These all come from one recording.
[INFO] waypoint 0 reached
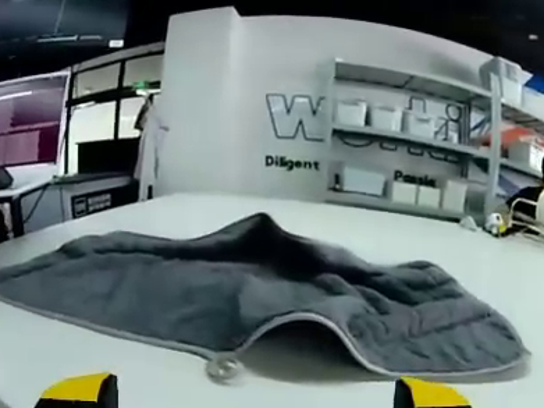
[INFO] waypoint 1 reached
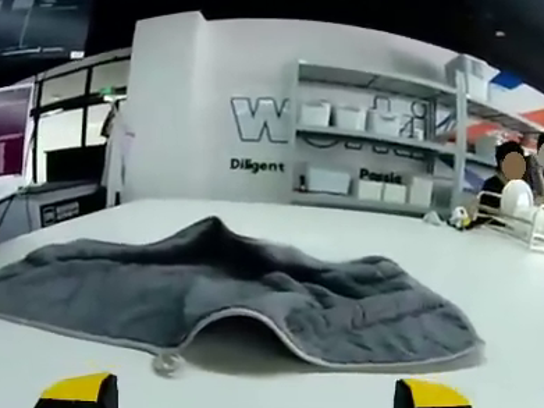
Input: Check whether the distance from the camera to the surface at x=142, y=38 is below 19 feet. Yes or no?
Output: Yes.
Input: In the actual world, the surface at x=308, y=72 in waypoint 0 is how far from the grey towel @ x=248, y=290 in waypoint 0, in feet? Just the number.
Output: 9.6
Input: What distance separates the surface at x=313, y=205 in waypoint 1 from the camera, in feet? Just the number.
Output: 8.8
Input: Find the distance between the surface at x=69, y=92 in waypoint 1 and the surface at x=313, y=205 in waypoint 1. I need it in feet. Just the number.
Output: 12.5
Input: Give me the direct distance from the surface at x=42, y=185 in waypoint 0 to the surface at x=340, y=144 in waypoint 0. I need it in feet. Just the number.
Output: 8.9
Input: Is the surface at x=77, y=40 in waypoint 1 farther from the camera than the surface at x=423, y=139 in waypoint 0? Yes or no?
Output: No.
